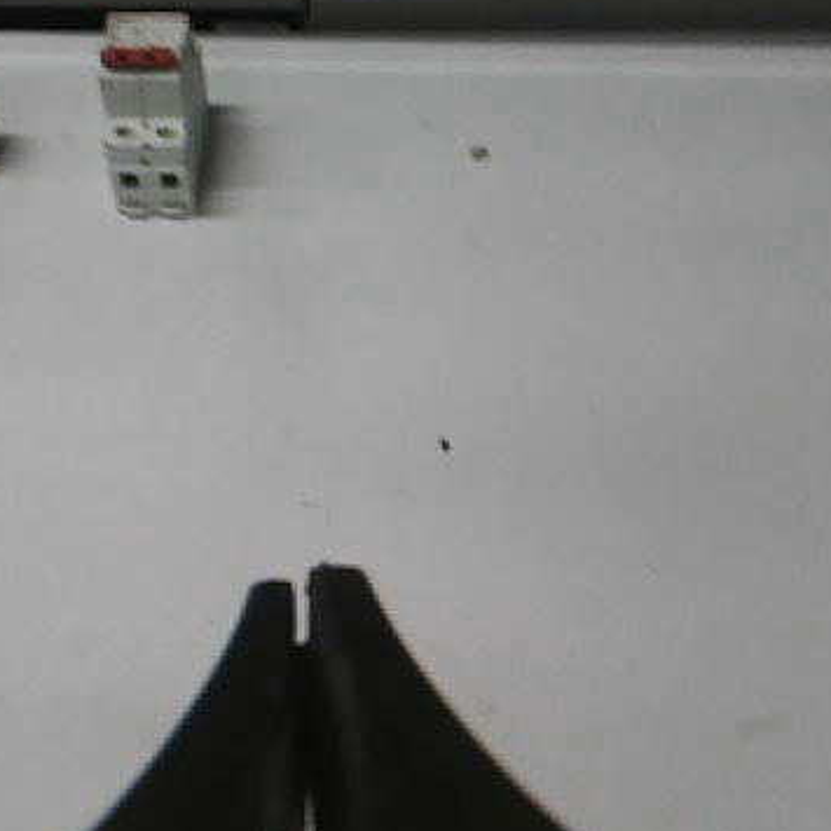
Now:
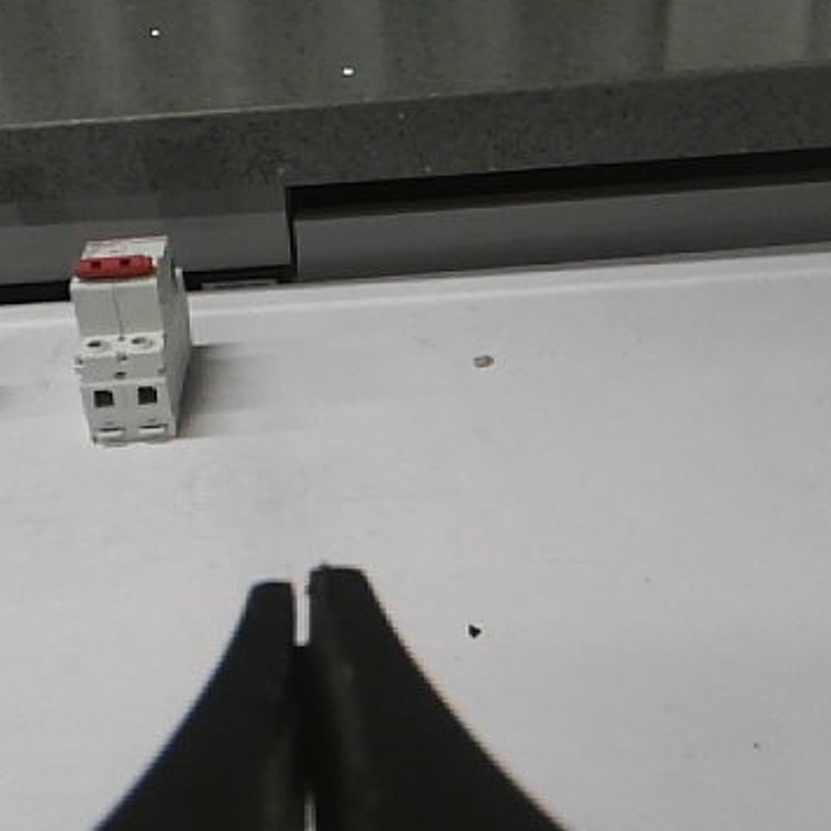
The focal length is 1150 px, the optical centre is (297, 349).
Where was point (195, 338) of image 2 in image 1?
[211, 98]
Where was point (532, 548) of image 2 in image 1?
[499, 364]
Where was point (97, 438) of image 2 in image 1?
[123, 211]
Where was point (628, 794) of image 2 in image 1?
[545, 594]
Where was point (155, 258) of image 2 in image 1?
[177, 49]
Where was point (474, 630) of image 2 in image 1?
[444, 444]
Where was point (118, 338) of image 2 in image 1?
[142, 124]
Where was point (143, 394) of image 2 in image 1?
[165, 179]
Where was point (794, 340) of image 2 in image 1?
[766, 152]
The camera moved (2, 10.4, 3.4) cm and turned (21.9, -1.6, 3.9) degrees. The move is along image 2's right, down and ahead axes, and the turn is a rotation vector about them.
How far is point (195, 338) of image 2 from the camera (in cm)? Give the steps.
Match in image 1: (211, 98)
Lens distortion: small
With the camera's turn undone = (211, 98) rotated by (-21.9, 1.6, -3.9) degrees = (243, 548)
Parallax in y = 548 - 338 = 210 px
Pixels from centre = 548 - 349 = 199 px
Depth = (focal length · move down - pixels from centre · move ahead) / parallax = (1150 · 10.4 - 199 · 3.4) / 210 = (11960 - 676.6) / 210 = 11283.4 / 210 = 53.7 cm
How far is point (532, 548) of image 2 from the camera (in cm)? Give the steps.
Match in image 1: (499, 364)
Lens distortion: small
With the camera's turn undone = (499, 364) rotated by (-21.9, 1.6, -3.9) degrees = (567, 813)
Parallax in y = 813 - 548 = 265 px
Pixels from centre = 813 - 349 = 464 px
Depth = (focal length · move down - pixels from centre · move ahead) / parallax = (1150 · 10.4 - 464 · 3.4) / 265 = (11960 - 1577.6) / 265 = 10382.4 / 265 = 39.2 cm
